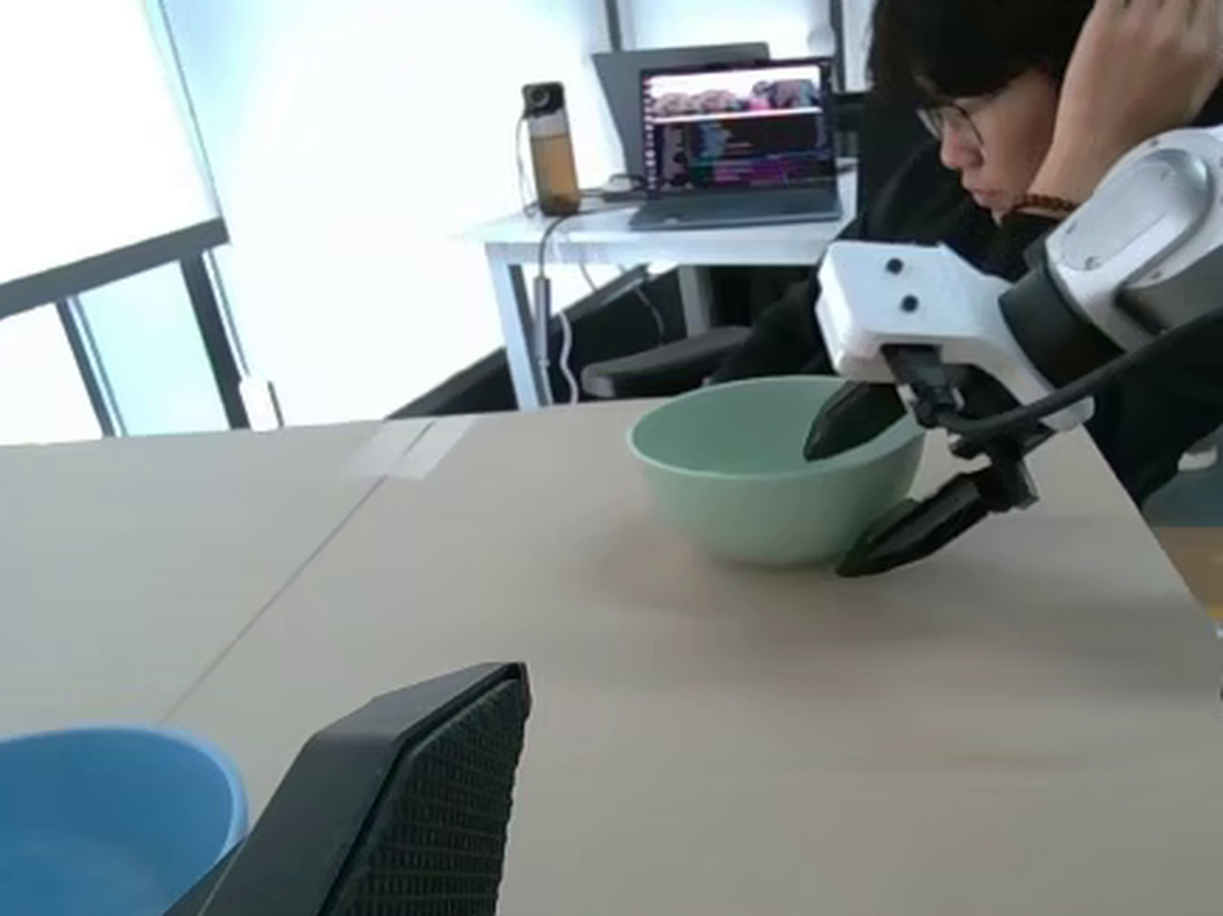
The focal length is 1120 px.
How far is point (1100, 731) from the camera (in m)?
0.36
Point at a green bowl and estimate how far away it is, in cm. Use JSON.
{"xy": [694, 438], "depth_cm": 54.3}
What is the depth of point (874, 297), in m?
0.37
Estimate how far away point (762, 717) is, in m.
0.38
